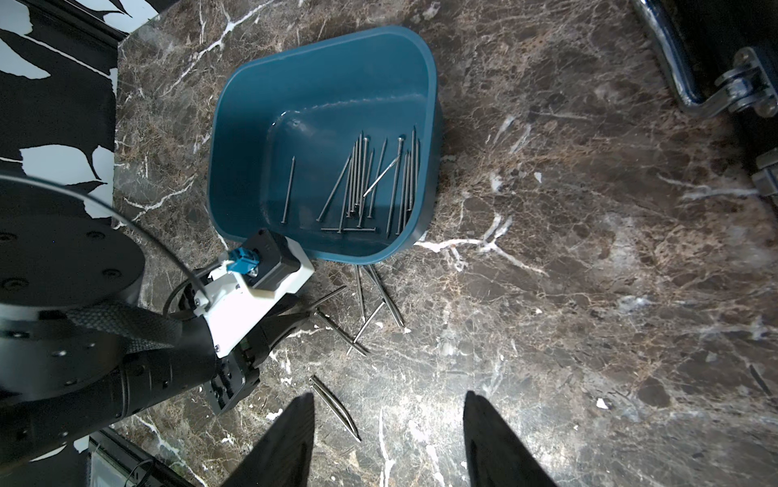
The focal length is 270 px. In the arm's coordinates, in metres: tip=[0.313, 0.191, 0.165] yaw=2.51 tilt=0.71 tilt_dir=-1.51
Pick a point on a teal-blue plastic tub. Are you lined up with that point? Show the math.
Teal-blue plastic tub: pixel (251, 138)
Spot straight below the gripper: (474, 326)
Error right in the picture ≈ -0.243 m
Error up in the picture ≈ 0.185 m
Picture right, in the arm's axes = (cos(yaw), sin(yaw)) = (cos(2.51), sin(2.51)) = (-0.807, 0.590)
Picture up, in the arm's axes = (-sin(yaw), cos(yaw)) = (-0.590, -0.807)
Move = error right × picture right + error up × picture up = -0.243 × (-0.807, 0.590) + 0.185 × (-0.590, -0.807) = (0.087, -0.293) m
Goal = tip + move = (0.313, 0.191) + (0.087, -0.293) = (0.400, -0.102) m
Length of the move = √(0.087² + (-0.293)²) = 0.306 m
Lined up (within 0.02 m)? 0.306 ≥ 0.02, so no
